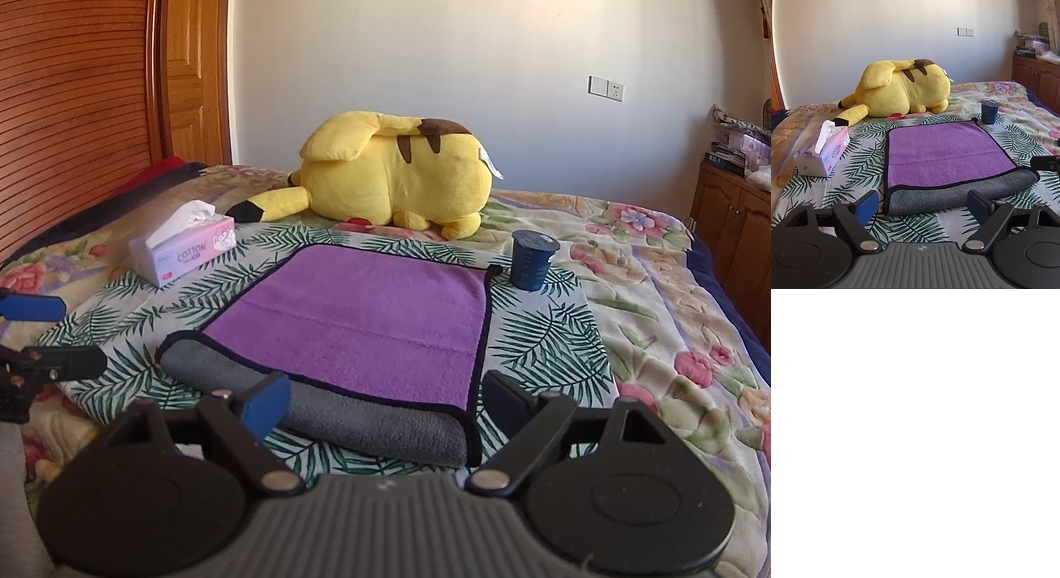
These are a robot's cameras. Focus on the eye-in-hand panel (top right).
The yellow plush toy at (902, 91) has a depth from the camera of 66.4 cm.
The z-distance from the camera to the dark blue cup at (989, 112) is 53.3 cm.
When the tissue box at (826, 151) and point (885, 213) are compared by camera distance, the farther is the tissue box at (826, 151).
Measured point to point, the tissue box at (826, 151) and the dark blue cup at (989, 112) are 48.2 cm apart.
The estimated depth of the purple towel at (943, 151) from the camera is 42.0 cm.
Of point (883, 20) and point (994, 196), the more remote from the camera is point (883, 20).
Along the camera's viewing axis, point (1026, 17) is 135.3 cm out.
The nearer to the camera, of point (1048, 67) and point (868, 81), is point (868, 81).
